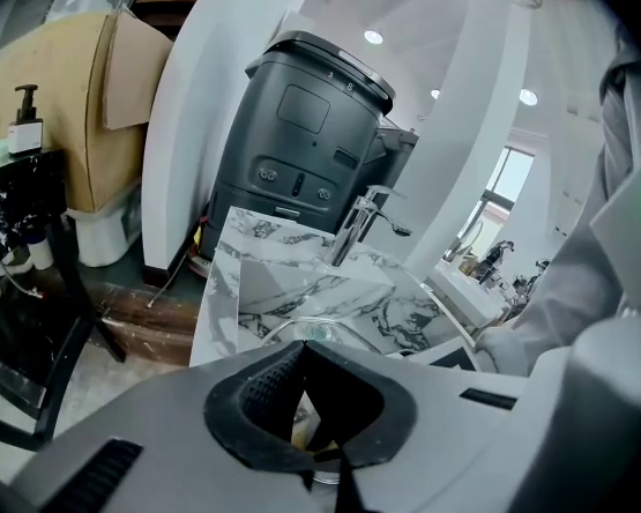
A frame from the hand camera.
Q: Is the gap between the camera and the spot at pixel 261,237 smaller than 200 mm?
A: no
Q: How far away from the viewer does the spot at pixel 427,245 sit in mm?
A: 573 mm
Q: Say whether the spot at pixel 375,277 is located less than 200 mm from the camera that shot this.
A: no
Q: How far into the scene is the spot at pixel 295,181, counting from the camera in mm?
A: 610 mm
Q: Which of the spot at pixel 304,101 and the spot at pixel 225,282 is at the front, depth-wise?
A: the spot at pixel 225,282
